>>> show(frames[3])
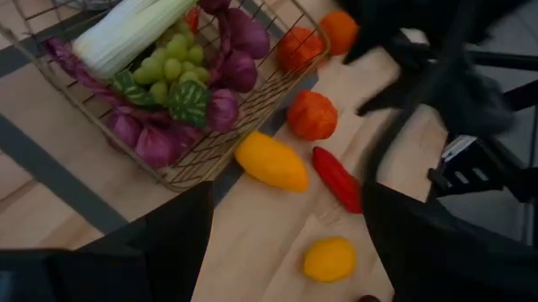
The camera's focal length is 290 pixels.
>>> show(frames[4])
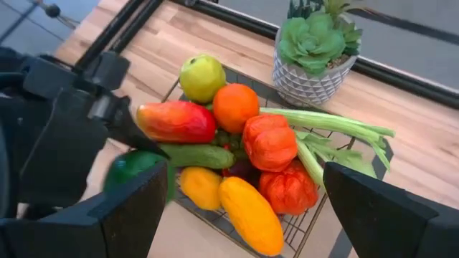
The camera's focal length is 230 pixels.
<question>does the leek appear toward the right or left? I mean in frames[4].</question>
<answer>Right</answer>
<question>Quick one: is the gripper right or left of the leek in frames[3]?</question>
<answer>Right</answer>
